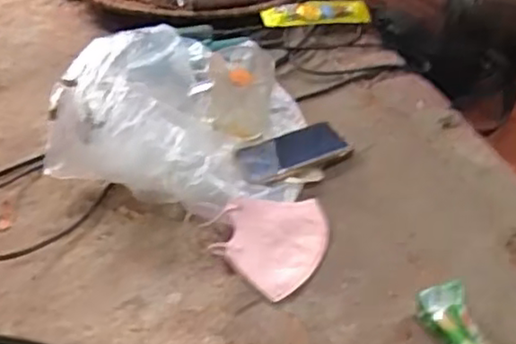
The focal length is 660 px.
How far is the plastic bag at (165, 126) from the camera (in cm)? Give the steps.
Endpoints: (48, 119), (301, 187)
True size ~ 33.8 cm
Size in the image = sqrt((301 - 48)**2 + (187 - 119)**2) = 262 px
Depth = focal length * true size / size in the image = 660 * 33.8 / 262 = 85.1 cm
